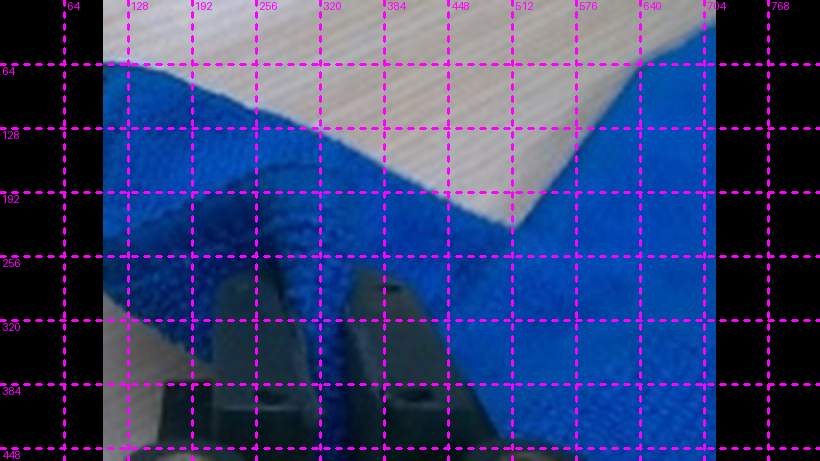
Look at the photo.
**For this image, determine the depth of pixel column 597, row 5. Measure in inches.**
8.6 inches

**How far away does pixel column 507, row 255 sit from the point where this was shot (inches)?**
6.2 inches

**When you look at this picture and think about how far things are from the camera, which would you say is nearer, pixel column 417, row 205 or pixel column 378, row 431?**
pixel column 378, row 431

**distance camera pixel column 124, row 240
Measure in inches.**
4.6 inches

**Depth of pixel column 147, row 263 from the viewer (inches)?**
4.5 inches

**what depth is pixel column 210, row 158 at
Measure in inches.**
5.6 inches

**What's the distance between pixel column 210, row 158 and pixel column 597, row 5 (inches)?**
4.5 inches

